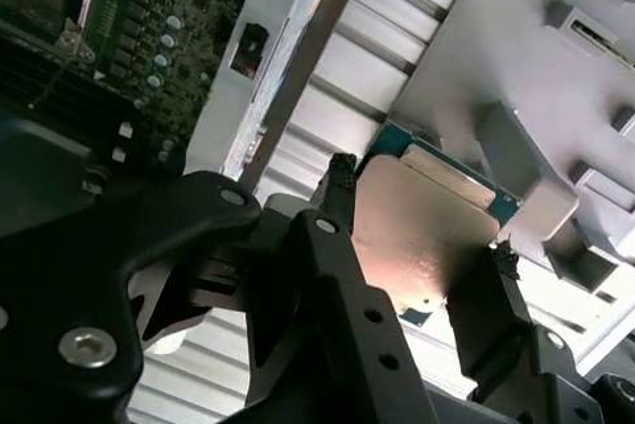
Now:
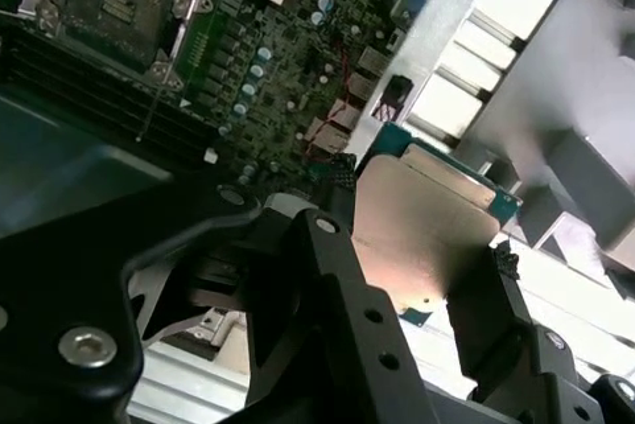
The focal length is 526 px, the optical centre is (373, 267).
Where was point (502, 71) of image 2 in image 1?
[425, 43]
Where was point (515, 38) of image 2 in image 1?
[437, 8]
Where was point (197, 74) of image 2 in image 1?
[108, 45]
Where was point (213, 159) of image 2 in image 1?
[128, 133]
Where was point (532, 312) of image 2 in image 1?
hidden
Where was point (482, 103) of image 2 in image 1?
[407, 76]
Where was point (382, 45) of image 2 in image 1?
hidden
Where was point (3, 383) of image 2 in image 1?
on the gripper
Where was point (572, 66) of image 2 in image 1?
[495, 36]
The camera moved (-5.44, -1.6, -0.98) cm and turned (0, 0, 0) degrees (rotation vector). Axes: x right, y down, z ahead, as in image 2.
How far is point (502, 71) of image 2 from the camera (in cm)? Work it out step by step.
In image 1: (425, 43)
Lens distortion: small
Without the rotation = (425, 43) rotated by (0, 0, 0) degrees = (425, 43)
Parallax in x = 425 - 502 = -77 px
Pixels from centre = 425 - 373 = 52 px
Depth = (focal length * move right - pixels from centre * move ahead) / parallax = (526 * (-5.44) - 52 * (-0.98)) / (-77) = (-2861.44 - (-50.96)) / (-77) = -2810.48 / (-77) = 36.5 cm
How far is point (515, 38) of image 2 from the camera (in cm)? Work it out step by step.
In image 1: (437, 8)
Lens distortion: small
Without the rotation = (437, 8) rotated by (0, 0, 0) degrees = (437, 8)
Parallax in x = 437 - 515 = -78 px
Pixels from centre = 437 - 373 = 64 px
Depth = (focal length * move right - pixels from centre * move ahead) / parallax = (526 * (-5.44) - 64 * (-0.98)) / (-78) = (-2861.44 - (-62.72)) / (-78) = -2798.72 / (-78) = 35.9 cm
